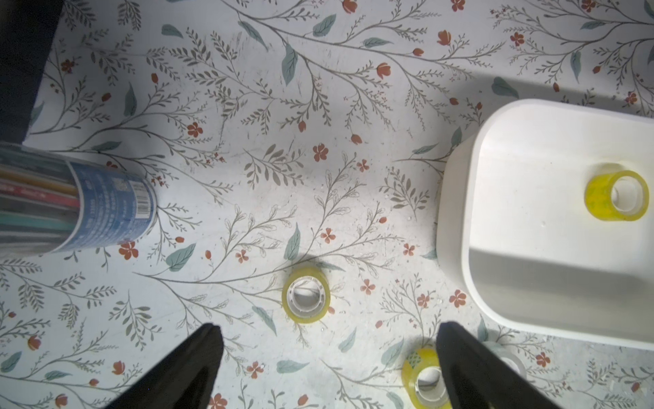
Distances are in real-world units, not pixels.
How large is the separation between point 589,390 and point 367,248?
26.8 centimetres

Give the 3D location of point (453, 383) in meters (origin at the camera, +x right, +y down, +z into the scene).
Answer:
(0.047, 0.061, 0.084)

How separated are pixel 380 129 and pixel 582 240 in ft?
0.78

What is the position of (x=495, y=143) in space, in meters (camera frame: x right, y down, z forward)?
(0.176, -0.059, 0.239)

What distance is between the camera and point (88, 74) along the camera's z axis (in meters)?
0.23

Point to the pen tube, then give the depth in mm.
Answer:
(106,205), 174 mm

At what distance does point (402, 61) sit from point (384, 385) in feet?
1.03

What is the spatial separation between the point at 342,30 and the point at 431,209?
0.20 metres

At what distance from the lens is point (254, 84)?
237mm

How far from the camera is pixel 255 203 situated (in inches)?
9.16

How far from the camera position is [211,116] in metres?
0.23

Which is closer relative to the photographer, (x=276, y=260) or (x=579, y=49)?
(x=276, y=260)

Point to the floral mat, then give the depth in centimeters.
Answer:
[319,106], 23.9 centimeters

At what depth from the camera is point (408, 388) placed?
0.22m

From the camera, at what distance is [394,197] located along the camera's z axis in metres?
0.24

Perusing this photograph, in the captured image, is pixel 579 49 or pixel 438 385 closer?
pixel 438 385

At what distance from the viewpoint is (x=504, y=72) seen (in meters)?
0.25

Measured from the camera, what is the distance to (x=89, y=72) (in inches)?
9.08
